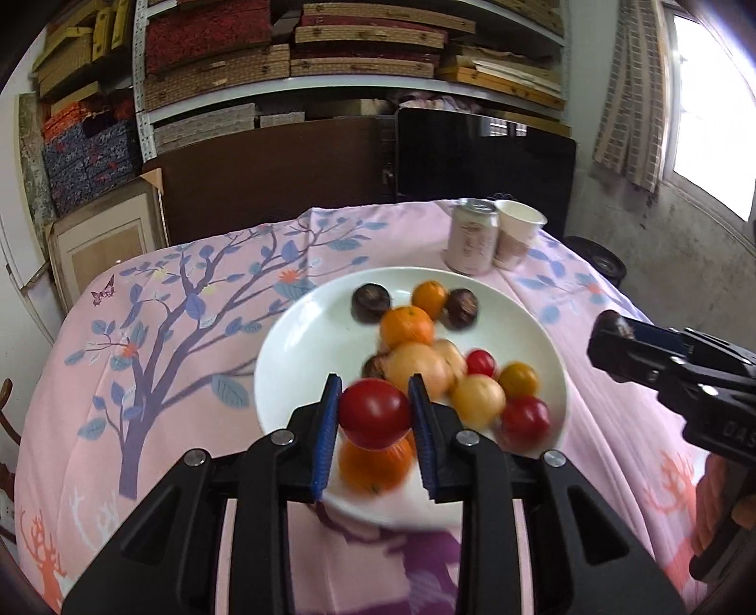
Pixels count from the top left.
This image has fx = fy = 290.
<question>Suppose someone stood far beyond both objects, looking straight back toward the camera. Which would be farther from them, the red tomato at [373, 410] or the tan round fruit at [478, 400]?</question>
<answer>the red tomato</answer>
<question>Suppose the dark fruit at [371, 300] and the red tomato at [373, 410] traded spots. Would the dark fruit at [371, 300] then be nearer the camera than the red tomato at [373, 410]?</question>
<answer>yes</answer>
